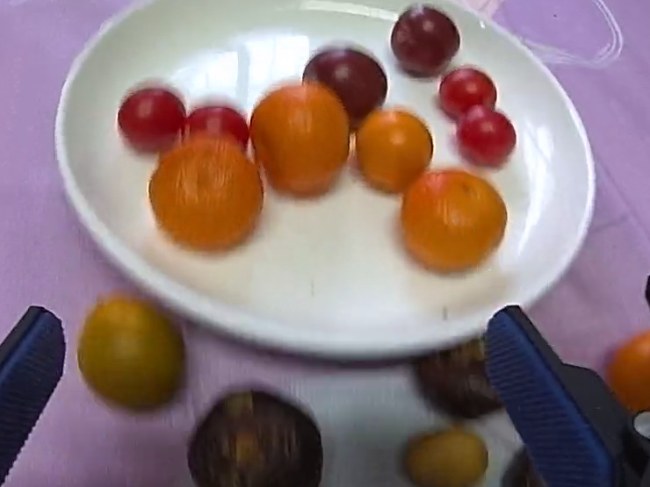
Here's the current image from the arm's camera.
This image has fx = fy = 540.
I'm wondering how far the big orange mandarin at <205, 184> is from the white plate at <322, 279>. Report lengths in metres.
0.060
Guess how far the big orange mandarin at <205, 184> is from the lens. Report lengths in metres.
0.199
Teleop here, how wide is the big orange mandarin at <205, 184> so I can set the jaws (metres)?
0.044
